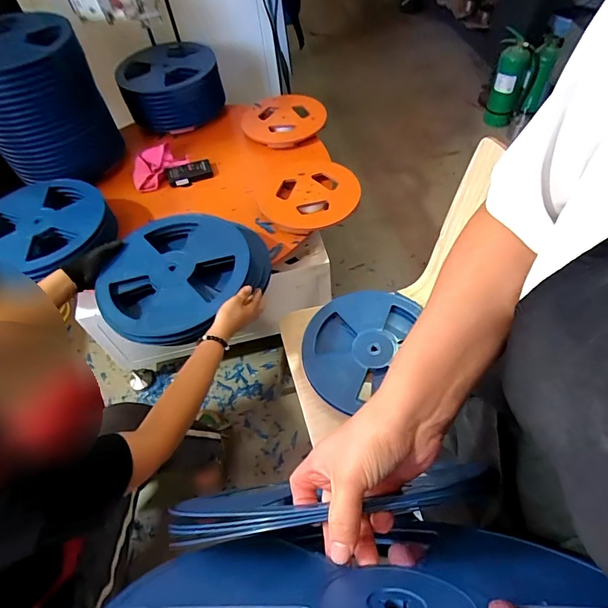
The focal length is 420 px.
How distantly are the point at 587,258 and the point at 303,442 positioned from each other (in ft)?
3.633

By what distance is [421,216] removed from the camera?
1690 mm

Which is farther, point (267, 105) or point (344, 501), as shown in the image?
point (267, 105)

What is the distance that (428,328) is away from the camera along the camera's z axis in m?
0.321

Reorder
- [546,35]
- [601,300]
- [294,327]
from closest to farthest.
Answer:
[601,300] → [294,327] → [546,35]

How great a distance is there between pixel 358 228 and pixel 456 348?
1355 mm

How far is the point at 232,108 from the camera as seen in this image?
1.345 m

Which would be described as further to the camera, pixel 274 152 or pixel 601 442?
pixel 274 152

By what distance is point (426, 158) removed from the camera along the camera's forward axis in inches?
68.89

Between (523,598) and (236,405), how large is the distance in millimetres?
1126

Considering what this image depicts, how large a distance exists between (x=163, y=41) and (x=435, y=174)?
1.088 m

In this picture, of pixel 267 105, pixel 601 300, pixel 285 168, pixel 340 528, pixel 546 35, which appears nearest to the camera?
pixel 601 300

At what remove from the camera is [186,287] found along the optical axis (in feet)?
2.776

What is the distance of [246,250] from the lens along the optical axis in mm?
924

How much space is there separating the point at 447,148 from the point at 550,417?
1749mm

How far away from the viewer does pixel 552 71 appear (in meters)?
1.620

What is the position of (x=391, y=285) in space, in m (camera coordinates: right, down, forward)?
(0.321, -0.069, 1.535)

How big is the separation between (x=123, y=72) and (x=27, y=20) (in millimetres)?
254

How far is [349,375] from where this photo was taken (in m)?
0.907

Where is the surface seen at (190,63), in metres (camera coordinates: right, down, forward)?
(-0.339, -0.719, 1.258)

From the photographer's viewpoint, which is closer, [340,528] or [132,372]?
[340,528]

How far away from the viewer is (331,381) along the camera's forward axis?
2.943 ft

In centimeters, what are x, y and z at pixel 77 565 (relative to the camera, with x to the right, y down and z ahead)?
(-38.3, 44.2, 71.1)
